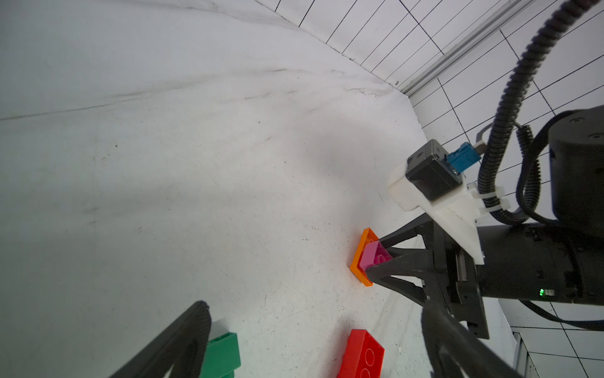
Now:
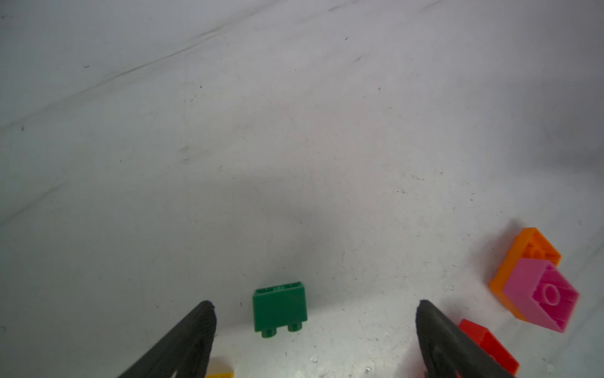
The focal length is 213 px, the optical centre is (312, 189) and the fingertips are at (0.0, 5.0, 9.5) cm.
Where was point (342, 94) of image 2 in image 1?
[257, 164]
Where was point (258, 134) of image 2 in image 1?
[182, 195]
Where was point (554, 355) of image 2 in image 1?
[400, 340]
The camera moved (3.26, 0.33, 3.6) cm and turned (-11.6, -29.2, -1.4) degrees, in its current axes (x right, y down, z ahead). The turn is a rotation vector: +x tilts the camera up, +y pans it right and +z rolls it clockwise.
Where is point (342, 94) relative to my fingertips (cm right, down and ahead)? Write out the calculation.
Match in image 1: (257, 164)
Lens distortion: small
Corrected for the turn = (257, 164) rotated by (11.6, 29.2, 1.4) degrees = (370, 118)
Parallax in x = 370 - 342 = 28 px
Pixels from centre = 370 - 312 = 58 px
Depth = (focal length * move right - pixels from centre * move ahead) / parallax = (213 * 3.26 - 58 * 3.6) / 28 = (694.38 - 208.8) / 28 = 485.58 / 28 = 17.3 cm
Right of the camera: about 2.4 cm
Down from the camera: about -7.3 cm
From the fingertips = (right, down, depth) - fingertips = (2.4, -7.3, 17.3) - (0.0, 5.0, 9.5) = (2.4, -12.3, 7.8) cm
Between the fingers? no
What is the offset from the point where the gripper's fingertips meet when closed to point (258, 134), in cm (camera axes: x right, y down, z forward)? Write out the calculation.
Match in image 1: (182, 195)
Lens distortion: small
Corrected for the turn = (182, 195) rotated by (11.6, 29.2, 1.4) degrees = (304, 151)
Parallax in x = 304 - 258 = 46 px
Pixels from centre = 304 - 312 = -8 px
Depth = (focal length * move right - pixels from centre * move ahead) / parallax = (213 * 3.26 - (-8) * 3.6) / 46 = (694.38 - (-28.8)) / 46 = 723.18 / 46 = 15.7 cm
Right of the camera: about -4.0 cm
Down from the camera: about -3.8 cm
From the fingertips = (right, down, depth) - fingertips = (-4.0, -3.8, 15.7) - (0.0, 5.0, 9.5) = (-4.0, -8.8, 6.2) cm
Between the fingers? no
